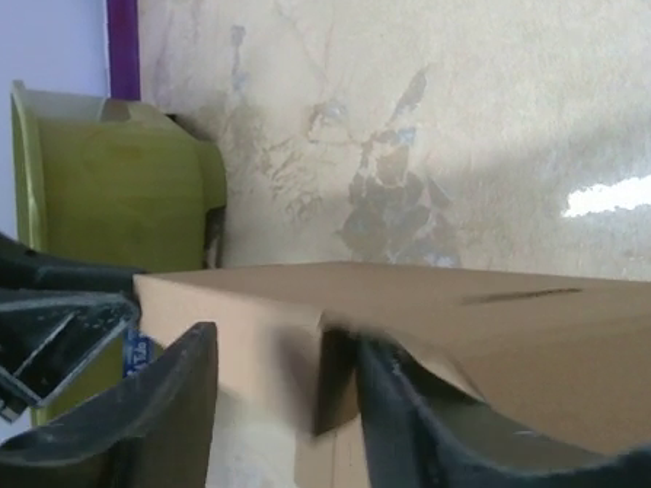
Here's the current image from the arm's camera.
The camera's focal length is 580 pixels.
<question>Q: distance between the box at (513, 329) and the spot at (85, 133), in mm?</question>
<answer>Roughly 430 millimetres</answer>
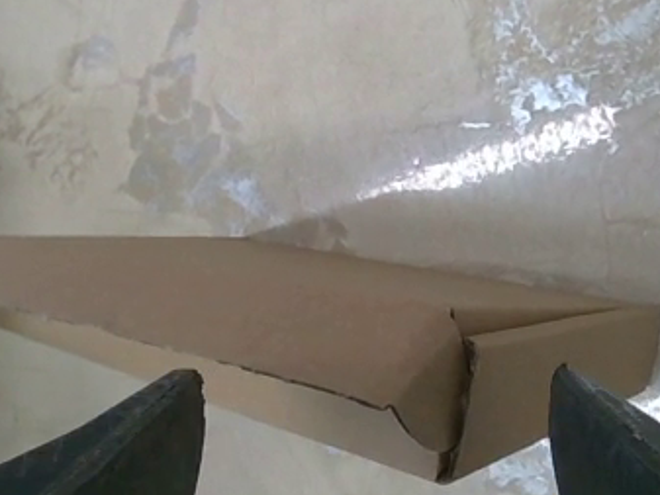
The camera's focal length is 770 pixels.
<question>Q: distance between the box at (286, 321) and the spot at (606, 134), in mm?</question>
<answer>Roughly 146 millimetres</answer>
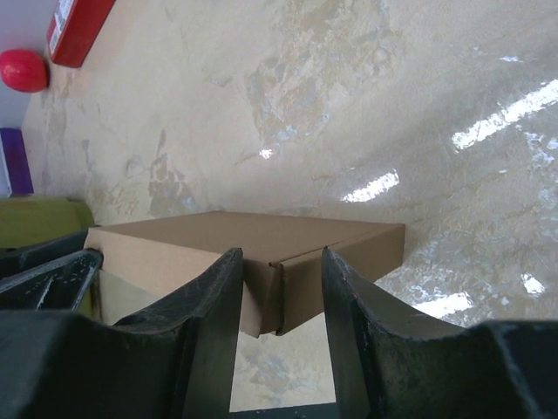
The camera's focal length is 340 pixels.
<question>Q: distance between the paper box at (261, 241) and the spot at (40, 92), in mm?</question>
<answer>Roughly 756 millimetres</answer>
